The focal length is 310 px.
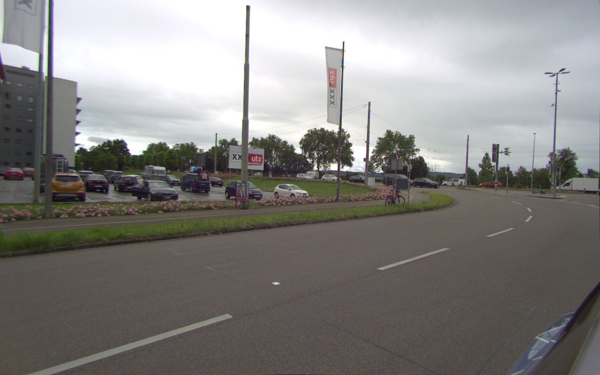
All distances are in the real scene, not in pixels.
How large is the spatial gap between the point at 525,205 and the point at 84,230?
25243mm

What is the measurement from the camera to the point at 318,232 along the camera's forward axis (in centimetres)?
972

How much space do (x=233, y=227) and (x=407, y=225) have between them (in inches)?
248

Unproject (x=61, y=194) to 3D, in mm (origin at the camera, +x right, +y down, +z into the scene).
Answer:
(-12935, 549, 17131)

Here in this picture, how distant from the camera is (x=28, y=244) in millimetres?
6785

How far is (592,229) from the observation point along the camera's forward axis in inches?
422

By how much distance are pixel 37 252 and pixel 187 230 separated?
134 inches

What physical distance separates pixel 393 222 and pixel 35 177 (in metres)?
25.7

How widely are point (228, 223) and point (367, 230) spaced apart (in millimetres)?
4638

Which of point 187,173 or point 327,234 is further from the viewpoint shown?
point 187,173

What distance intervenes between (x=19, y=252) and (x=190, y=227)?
3863 millimetres

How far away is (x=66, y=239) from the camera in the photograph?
7.22 m

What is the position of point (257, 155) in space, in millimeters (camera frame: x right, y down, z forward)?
(-7795, -5587, 62927)

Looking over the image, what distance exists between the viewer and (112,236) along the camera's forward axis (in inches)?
308

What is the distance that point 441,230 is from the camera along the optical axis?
1055 centimetres

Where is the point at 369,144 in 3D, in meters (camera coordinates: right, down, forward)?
(10.77, -5.59, 45.21)

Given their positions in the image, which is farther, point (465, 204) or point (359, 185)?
point (359, 185)

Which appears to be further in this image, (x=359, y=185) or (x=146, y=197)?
(x=359, y=185)

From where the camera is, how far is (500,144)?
42381mm

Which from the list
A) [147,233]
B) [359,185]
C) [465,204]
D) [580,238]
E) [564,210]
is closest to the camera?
[147,233]

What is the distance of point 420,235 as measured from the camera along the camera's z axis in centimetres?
941

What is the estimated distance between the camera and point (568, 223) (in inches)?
485

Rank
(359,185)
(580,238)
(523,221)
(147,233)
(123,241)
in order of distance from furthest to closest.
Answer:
(359,185) → (523,221) → (580,238) → (147,233) → (123,241)
